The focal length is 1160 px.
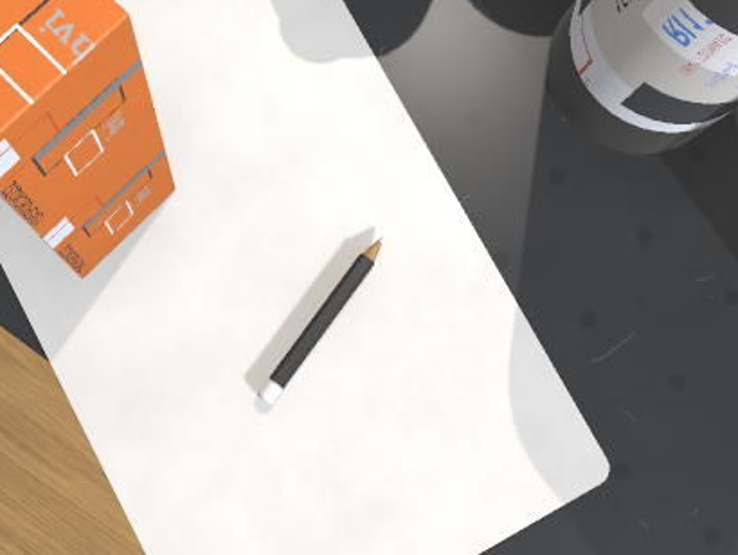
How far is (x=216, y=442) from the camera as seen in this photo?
53.0 cm

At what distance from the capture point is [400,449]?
0.539m

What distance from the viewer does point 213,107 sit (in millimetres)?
552

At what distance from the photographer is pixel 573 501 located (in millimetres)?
546

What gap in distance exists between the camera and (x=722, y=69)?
450 millimetres

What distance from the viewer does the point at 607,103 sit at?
1.734 feet
